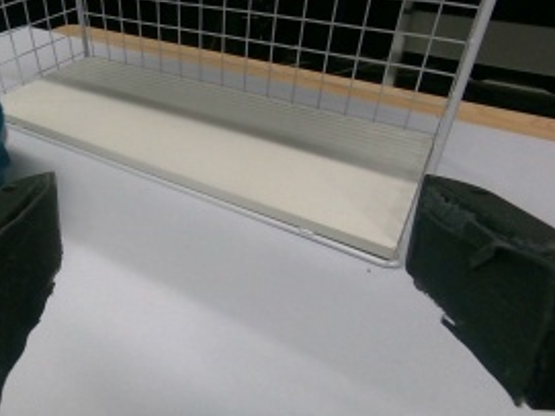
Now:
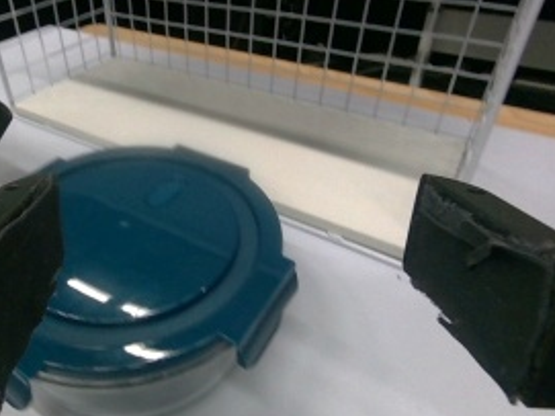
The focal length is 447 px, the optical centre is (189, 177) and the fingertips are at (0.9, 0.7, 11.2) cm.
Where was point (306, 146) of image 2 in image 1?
[278, 143]
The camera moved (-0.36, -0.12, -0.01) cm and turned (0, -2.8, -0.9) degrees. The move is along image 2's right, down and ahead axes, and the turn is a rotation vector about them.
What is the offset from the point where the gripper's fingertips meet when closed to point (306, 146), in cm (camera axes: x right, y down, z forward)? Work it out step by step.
In image 1: (278, 143)
Lens distortion: small
Without the rotation = (278, 143) rotated by (0, 2.8, 0.9) degrees = (301, 144)
Parallax in x = 301 - 306 = -5 px, too small to triangulate
Depth ≈ 36.5 cm
Right of the camera = (x - centre x) × depth / focal length = (306 - 189) × 36.5 / 447 = 9.6 cm
Down from the camera = (y - centre y) × depth / focal length = (146 - 177) × 36.5 / 447 = -2.5 cm
Offset = (right, down, depth) - fingertips = (9.6, -2.5, 36.5) - (0.9, 0.7, 11.2) = (8.7, -3.2, 25.3) cm
Between the fingers? no
